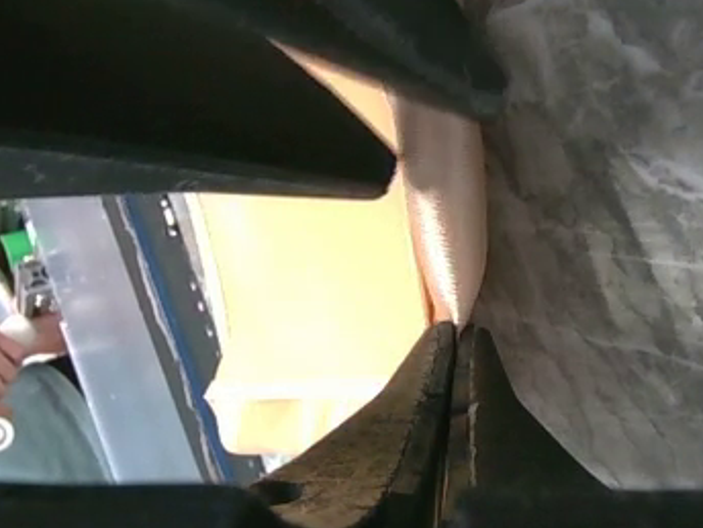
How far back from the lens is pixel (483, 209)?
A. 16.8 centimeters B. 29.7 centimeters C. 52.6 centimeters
A
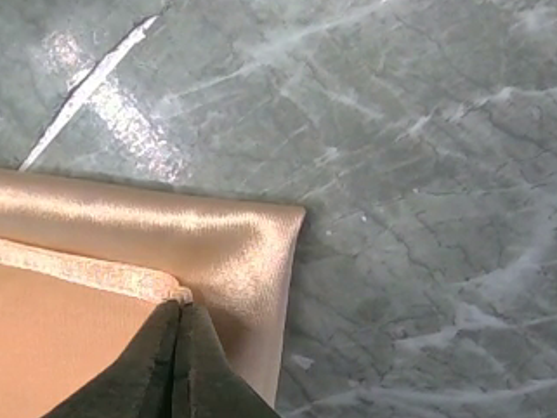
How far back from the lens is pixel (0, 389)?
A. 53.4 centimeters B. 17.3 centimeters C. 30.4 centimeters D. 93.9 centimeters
B
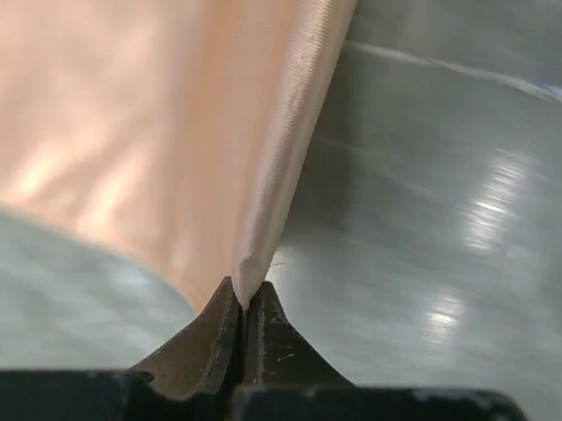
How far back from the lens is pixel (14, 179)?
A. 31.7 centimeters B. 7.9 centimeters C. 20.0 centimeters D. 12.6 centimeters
C
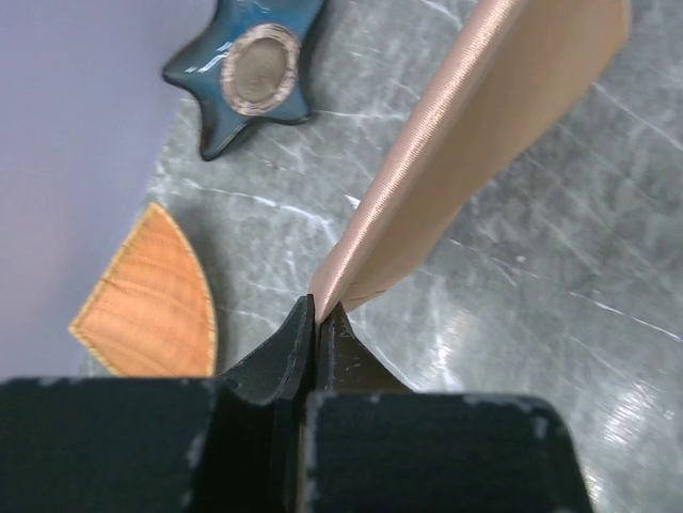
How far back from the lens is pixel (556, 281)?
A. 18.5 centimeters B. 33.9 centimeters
B
